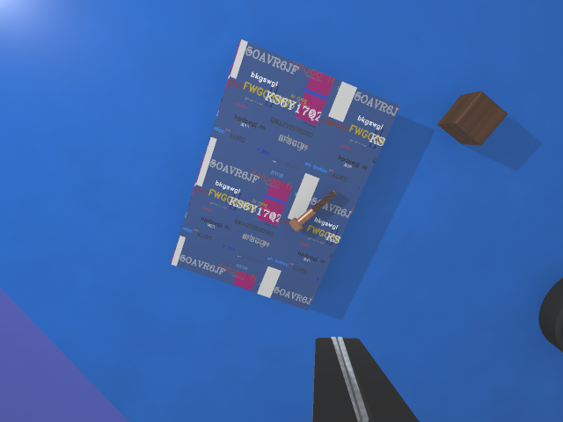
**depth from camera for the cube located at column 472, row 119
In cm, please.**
20.9 centimetres

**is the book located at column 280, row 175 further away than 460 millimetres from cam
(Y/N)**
N

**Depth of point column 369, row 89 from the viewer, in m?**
0.228 metres

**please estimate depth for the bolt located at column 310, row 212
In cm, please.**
22.3 centimetres

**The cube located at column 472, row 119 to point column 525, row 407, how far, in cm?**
30.4 centimetres

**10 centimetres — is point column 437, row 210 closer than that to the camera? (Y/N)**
N

